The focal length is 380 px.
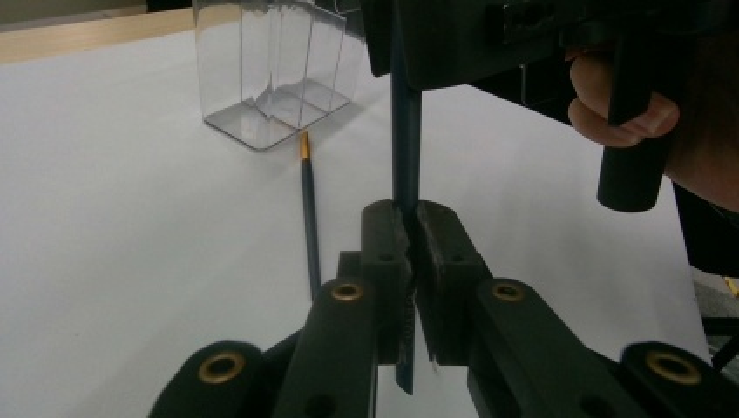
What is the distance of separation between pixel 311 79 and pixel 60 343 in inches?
8.09

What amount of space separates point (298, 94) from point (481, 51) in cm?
19.5

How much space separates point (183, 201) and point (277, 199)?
0.053 meters

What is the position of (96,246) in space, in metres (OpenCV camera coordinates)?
(-0.132, 0.018, 0.182)

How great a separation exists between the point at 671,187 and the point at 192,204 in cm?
42.9

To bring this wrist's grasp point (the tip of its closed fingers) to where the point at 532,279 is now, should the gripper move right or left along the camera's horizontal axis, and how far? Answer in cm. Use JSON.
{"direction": "right", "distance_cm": 9.1}

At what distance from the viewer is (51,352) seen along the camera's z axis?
0.144 meters

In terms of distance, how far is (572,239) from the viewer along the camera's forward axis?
27.3 cm

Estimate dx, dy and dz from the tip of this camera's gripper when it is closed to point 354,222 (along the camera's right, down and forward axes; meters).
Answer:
(-0.019, 0.000, 0.122)

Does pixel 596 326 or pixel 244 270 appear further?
pixel 596 326

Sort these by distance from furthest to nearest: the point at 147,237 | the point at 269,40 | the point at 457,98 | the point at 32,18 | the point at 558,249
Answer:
the point at 32,18
the point at 457,98
the point at 558,249
the point at 269,40
the point at 147,237

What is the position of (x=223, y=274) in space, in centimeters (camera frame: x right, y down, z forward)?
(-7.2, 3.2, 18.7)

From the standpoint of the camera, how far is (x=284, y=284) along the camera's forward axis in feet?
0.627

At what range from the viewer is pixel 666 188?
0.365 metres

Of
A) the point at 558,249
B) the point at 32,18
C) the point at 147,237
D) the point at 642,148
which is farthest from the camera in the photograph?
the point at 32,18

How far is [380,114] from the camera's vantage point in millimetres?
345

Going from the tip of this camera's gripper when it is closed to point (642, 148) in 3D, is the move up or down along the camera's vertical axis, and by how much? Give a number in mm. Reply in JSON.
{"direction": "up", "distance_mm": 34}

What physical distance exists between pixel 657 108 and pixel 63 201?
0.277 m

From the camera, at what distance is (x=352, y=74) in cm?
32.0

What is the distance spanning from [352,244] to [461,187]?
0.363ft

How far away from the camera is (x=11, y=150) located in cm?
21.4

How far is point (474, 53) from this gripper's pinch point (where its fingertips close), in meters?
0.053

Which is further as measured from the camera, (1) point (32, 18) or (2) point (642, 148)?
(1) point (32, 18)

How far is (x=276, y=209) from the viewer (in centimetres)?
22.8

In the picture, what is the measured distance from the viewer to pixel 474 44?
0.091 metres

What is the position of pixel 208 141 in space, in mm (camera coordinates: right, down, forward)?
(-112, -47, 261)

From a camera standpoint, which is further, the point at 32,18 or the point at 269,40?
the point at 32,18
